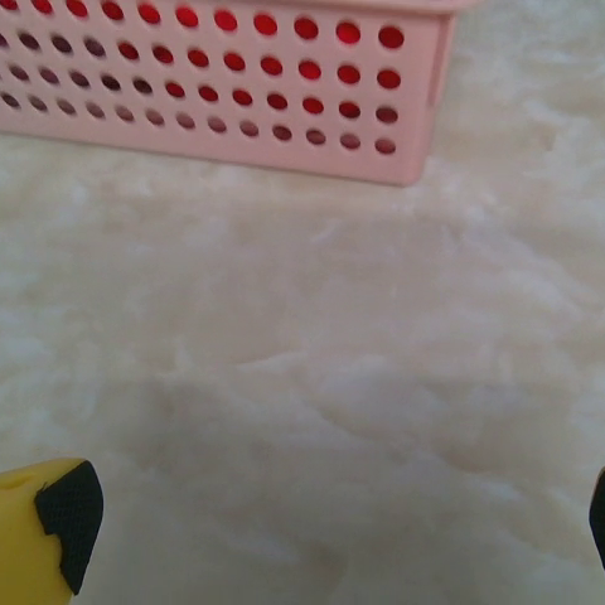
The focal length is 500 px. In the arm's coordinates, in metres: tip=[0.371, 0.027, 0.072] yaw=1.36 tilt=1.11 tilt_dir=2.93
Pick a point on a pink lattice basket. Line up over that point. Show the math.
Pink lattice basket: at (325, 87)
Where the gripper would land: (343, 550)
Gap right in the picture ≈ -0.007 m
Gap up in the picture ≈ 0.148 m
Picture right, in the arm's axes = (cos(yaw), sin(yaw)) = (cos(1.36), sin(1.36)) = (0.209, 0.978)
Picture up, in the arm's axes = (-sin(yaw), cos(yaw)) = (-0.978, 0.209)
Move = gap right × picture right + gap up × picture up = -0.007 × (0.209, 0.978) + 0.148 × (-0.978, 0.209) = (-0.146, 0.024) m
New position = tip + move = (0.371, 0.027) + (-0.146, 0.024) = (0.225, 0.051) m
Length of the move = √((-0.146)² + 0.024²) = 0.148 m
Already lined up (within 0.02 m)? 0.148 ≥ 0.02, so no
